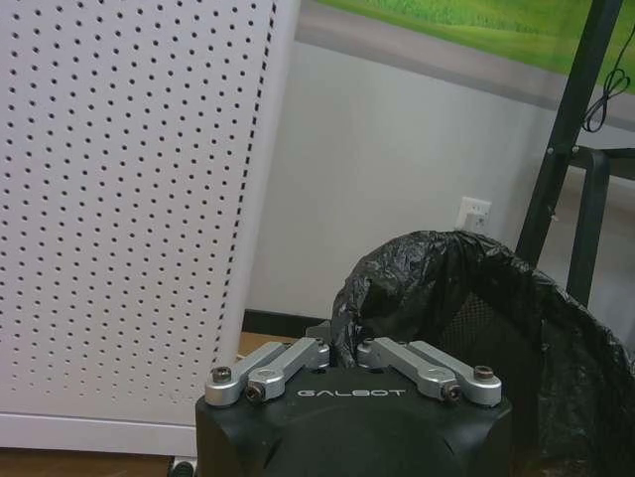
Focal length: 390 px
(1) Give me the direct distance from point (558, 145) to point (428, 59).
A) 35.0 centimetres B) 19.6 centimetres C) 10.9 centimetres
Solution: A
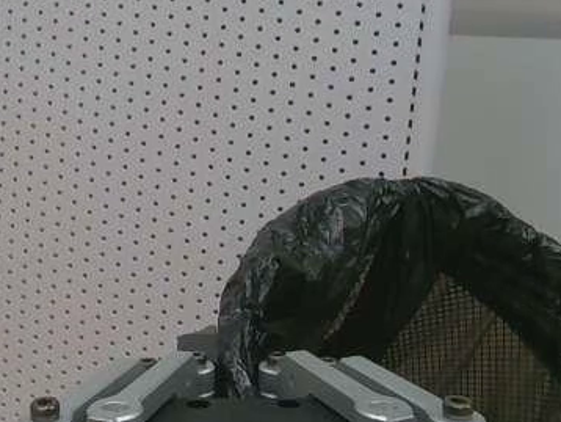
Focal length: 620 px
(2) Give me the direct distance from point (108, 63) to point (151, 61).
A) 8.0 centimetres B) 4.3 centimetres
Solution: B
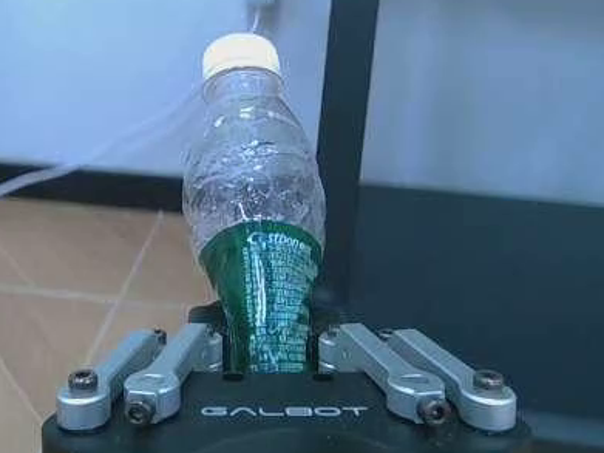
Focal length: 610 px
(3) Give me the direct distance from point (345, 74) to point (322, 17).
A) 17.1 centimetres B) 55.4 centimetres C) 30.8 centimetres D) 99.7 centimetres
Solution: C
